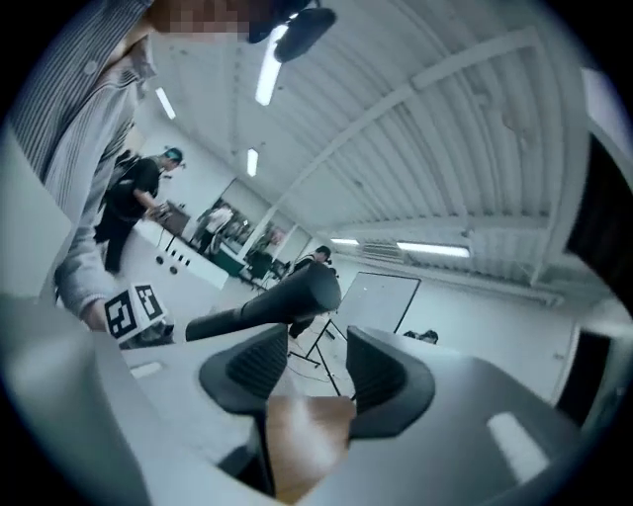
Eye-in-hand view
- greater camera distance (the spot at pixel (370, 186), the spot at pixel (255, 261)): spot at pixel (255, 261)
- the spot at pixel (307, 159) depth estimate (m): 2.57
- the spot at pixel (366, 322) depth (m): 1.54
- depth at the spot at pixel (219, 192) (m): 4.19
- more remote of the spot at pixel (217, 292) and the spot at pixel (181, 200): spot at pixel (181, 200)
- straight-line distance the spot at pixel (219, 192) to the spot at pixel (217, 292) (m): 3.98
